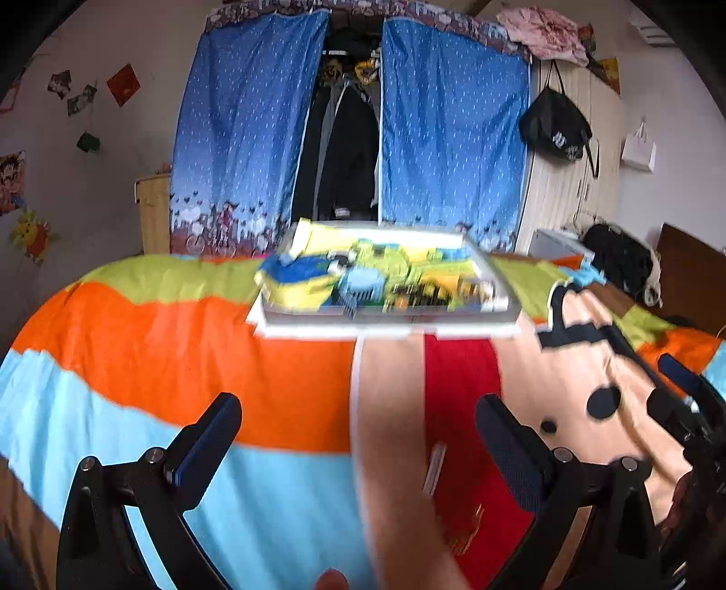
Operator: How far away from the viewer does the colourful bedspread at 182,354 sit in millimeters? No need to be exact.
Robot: about 309 millimetres
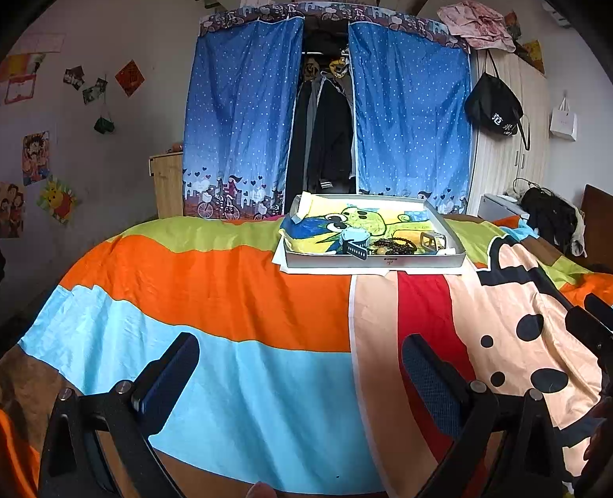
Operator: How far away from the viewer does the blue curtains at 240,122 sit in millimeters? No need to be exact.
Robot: about 1128 millimetres
